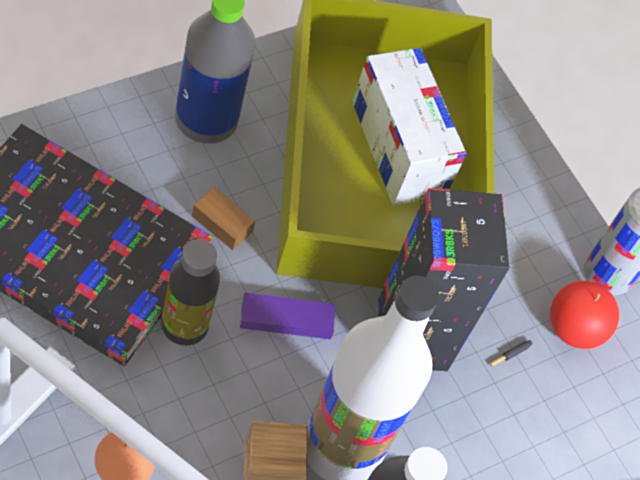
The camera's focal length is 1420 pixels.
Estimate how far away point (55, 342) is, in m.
1.310
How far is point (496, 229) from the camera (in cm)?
120.8
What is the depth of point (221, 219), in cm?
138.2
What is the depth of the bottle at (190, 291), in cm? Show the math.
True size ≈ 4.3 cm
Edges: (168, 286), (215, 297)
Size in the image = √((215 - 168)² + (297 - 286)²) = 48 px
Depth = focal length · true size / size in the image = 1420 · 4.3 / 48 = 127.2 cm
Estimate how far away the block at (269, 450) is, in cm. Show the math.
True size ≈ 5.4 cm
Edges: (245, 450), (306, 450)
Size in the image = 306 - 245 = 61 px
Depth = focal length · true size / size in the image = 1420 · 5.4 / 61 = 125.7 cm
